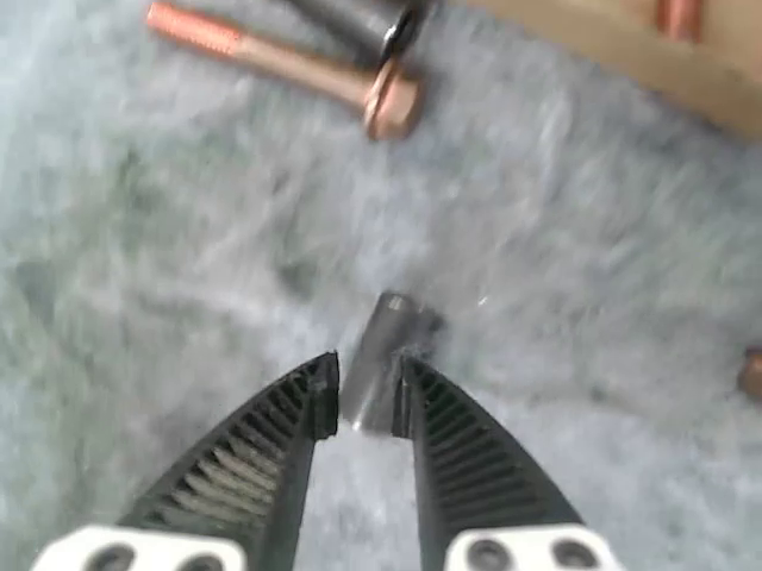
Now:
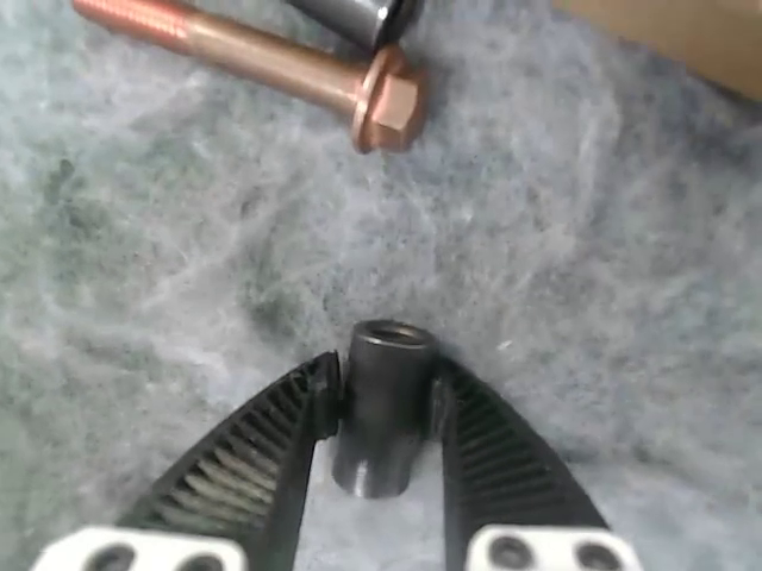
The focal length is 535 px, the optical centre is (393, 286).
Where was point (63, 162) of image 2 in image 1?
[130, 153]
